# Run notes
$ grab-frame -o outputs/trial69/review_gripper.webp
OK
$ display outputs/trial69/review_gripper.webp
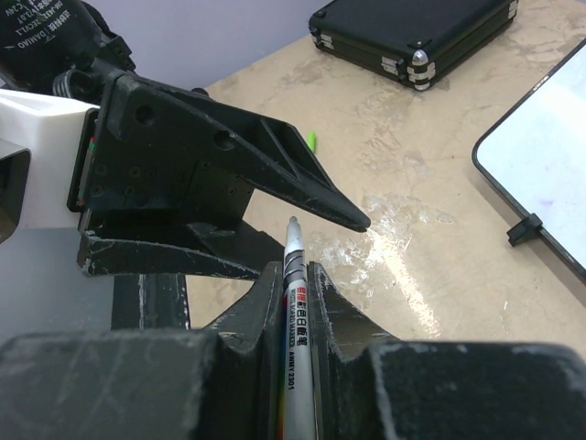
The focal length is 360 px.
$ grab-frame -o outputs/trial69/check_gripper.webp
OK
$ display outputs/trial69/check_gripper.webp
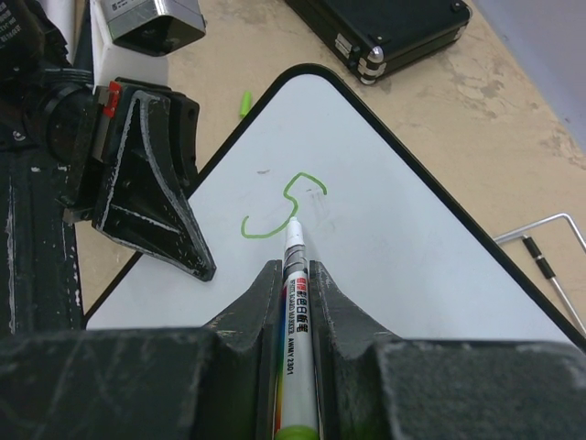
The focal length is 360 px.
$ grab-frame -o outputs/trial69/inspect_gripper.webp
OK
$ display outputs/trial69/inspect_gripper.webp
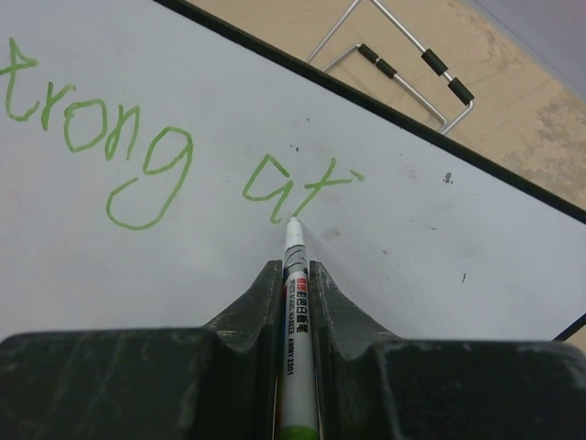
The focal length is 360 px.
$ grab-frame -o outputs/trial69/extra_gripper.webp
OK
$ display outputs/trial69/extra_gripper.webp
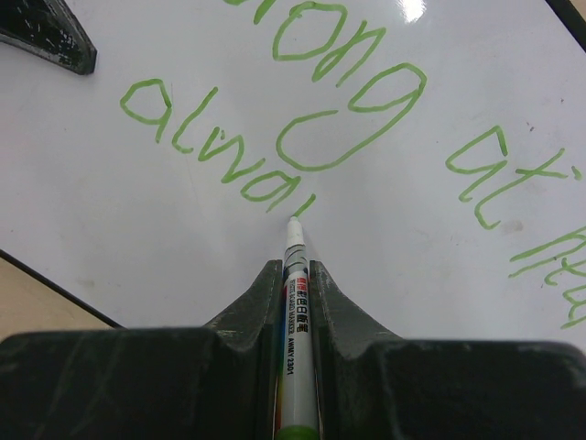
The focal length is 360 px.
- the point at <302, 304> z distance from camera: 11.9 cm.
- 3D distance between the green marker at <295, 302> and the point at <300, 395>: 3.7 cm.
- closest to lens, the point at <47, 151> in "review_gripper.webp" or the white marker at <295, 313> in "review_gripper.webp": The white marker at <295, 313> in "review_gripper.webp".
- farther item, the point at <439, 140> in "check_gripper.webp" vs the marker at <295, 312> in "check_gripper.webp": The point at <439, 140> in "check_gripper.webp".
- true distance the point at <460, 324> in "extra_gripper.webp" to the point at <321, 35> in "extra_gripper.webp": 17.2 cm.
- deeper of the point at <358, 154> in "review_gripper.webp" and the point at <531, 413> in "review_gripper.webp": The point at <358, 154> in "review_gripper.webp".
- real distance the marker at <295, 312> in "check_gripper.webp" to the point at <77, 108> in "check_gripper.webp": 20.5 cm.
